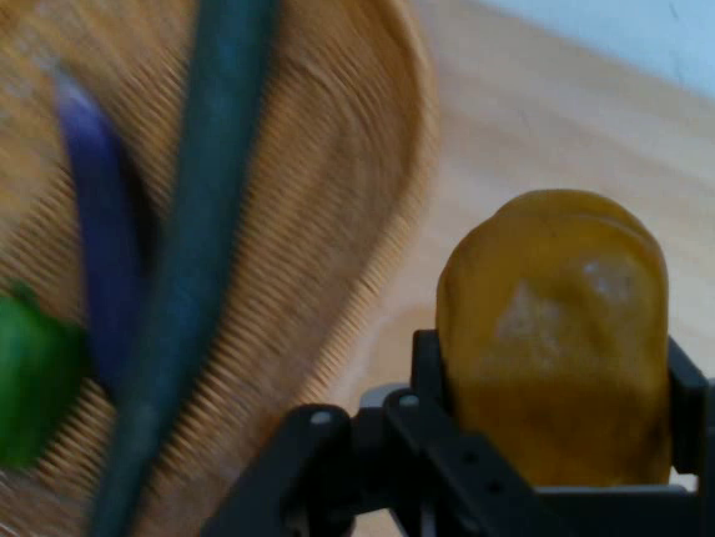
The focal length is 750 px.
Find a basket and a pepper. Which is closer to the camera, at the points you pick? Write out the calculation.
Basket: pixel (97, 5), depth ~ 42.7 cm
Pepper: pixel (553, 311), depth ~ 14.6 cm
Depths: 14.6 < 42.7
Answer: pepper
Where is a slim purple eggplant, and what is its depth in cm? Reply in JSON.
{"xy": [115, 212], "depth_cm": 39.4}
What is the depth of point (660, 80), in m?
0.411
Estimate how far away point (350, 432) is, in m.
0.134
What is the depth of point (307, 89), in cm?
42.1
